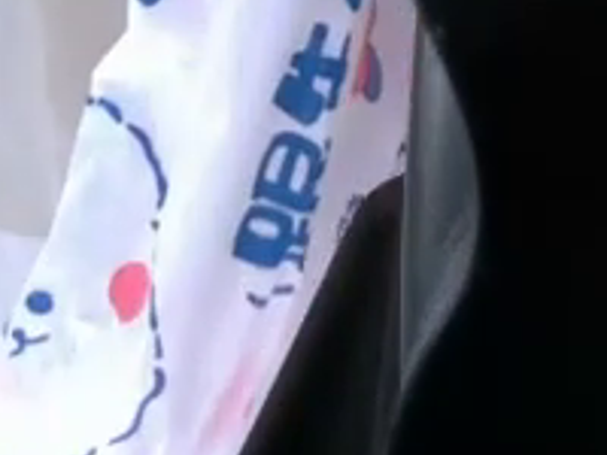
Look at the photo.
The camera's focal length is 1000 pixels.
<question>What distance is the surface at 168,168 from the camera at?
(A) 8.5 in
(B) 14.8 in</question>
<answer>A</answer>
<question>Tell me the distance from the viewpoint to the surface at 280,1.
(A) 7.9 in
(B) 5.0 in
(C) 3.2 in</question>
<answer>A</answer>
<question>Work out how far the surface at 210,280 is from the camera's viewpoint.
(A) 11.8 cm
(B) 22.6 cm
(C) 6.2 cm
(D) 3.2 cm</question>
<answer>B</answer>
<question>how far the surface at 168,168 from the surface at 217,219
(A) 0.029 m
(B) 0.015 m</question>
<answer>B</answer>
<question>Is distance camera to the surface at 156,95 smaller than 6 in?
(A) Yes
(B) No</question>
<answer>B</answer>
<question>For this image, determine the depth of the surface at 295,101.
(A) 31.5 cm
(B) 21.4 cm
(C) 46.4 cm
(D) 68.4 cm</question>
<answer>B</answer>
